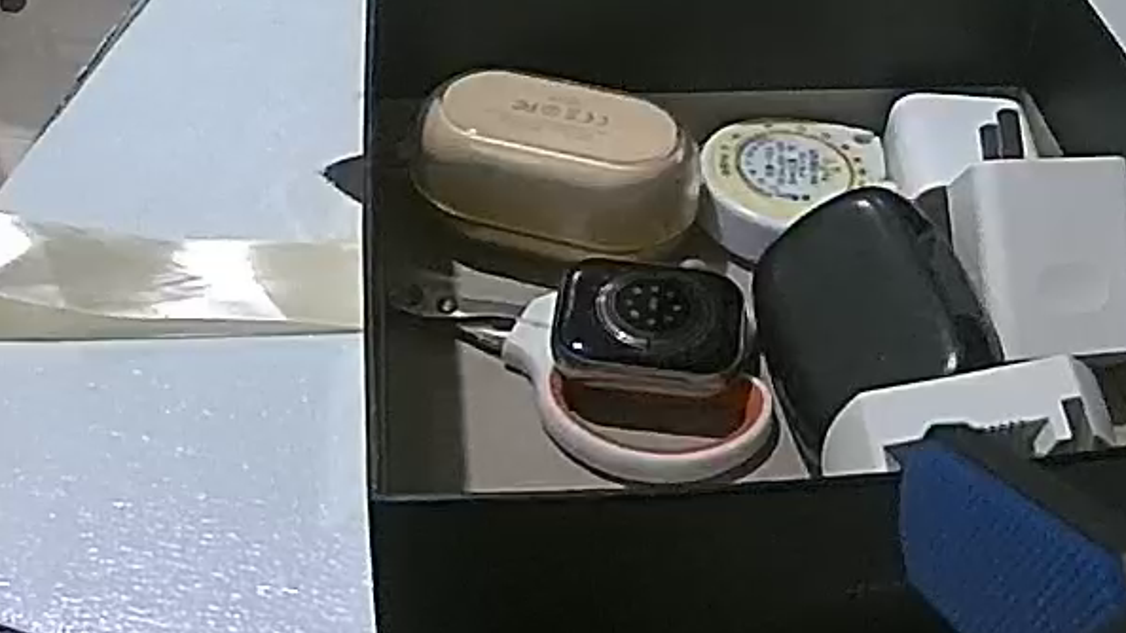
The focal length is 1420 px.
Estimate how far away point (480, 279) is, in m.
0.368
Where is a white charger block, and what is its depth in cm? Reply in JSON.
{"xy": [1056, 260], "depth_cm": 31.7}
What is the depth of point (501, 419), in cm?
32.9
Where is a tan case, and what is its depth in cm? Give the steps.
Pixel: (558, 165)
Edges: (416, 144), (699, 201)
Apparent size = sqrt((699 - 416)^2 + (201 - 144)^2) = 289 px
Real size: about 7.3 cm
Depth = focal length * real size / apparent size = 1420 * 7.3 / 289 = 35.9 cm
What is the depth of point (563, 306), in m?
0.333
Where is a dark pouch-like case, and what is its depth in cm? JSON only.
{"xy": [867, 307], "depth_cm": 31.3}
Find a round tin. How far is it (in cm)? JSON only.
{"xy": [791, 175], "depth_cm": 37.2}
